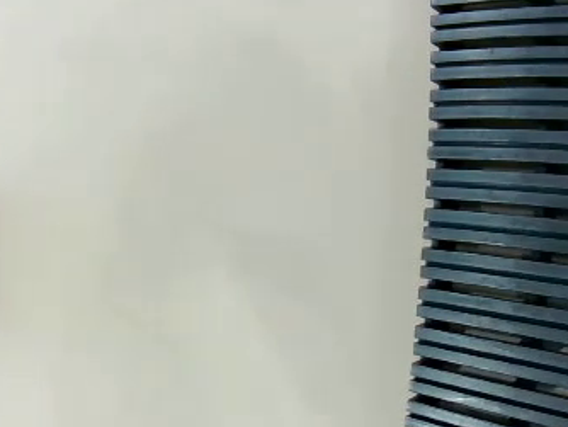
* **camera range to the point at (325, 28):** 30.0 cm
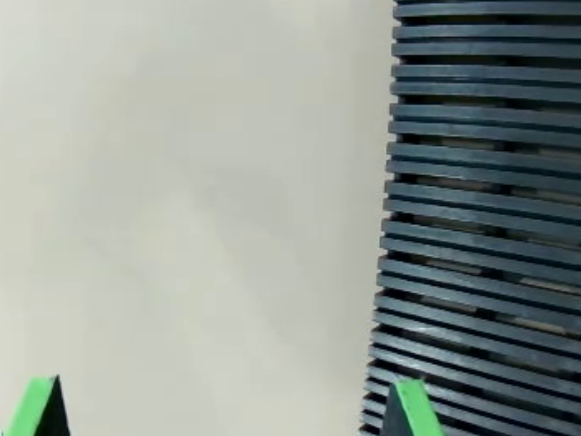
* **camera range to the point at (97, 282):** 40.7 cm
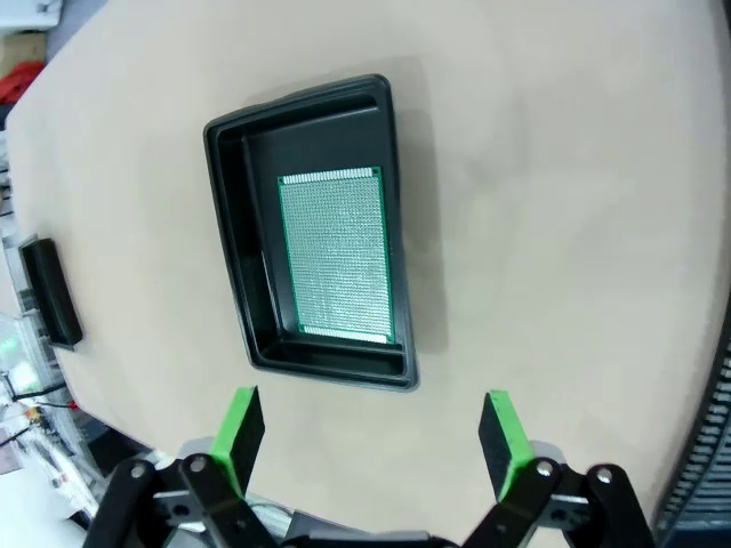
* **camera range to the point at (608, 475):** 8.5 cm
